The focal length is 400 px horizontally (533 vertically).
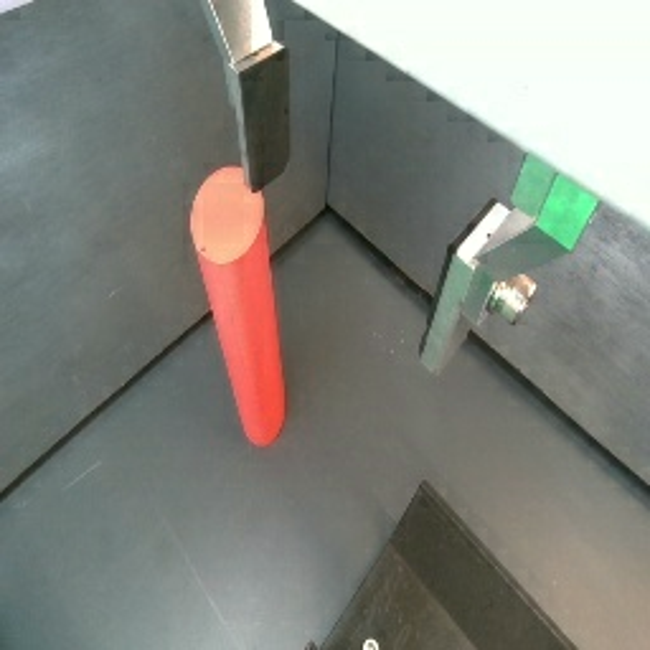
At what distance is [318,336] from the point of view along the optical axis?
346mm

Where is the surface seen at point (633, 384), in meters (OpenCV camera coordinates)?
(0.223, 0.030, 0.278)

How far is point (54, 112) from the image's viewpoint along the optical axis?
0.285 meters

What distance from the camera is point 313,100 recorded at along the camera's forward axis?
39.2 cm

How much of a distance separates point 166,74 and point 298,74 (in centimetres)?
12.3

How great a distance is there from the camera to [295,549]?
0.875ft

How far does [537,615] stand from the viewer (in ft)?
0.704

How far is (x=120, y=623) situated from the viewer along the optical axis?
0.812ft

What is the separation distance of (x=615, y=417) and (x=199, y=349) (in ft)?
1.059

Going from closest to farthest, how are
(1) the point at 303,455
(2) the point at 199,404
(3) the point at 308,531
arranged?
(3) the point at 308,531 < (1) the point at 303,455 < (2) the point at 199,404

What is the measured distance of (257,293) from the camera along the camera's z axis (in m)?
0.205

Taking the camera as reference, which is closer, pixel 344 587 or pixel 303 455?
pixel 344 587

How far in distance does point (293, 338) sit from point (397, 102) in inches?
7.61

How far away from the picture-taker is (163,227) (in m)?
0.327

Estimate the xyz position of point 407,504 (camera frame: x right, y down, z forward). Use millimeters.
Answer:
(64, 93, 280)

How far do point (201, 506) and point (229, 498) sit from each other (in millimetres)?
20

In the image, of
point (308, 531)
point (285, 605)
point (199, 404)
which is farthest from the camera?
point (199, 404)

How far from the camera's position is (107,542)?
10.63 inches

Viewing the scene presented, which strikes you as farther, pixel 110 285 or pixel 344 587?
pixel 110 285

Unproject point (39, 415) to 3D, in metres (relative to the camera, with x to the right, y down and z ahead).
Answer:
(-0.203, 0.048, 0.287)

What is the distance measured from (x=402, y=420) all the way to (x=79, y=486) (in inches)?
9.55

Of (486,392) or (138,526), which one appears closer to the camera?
(138,526)

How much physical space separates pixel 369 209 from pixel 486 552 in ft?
0.808
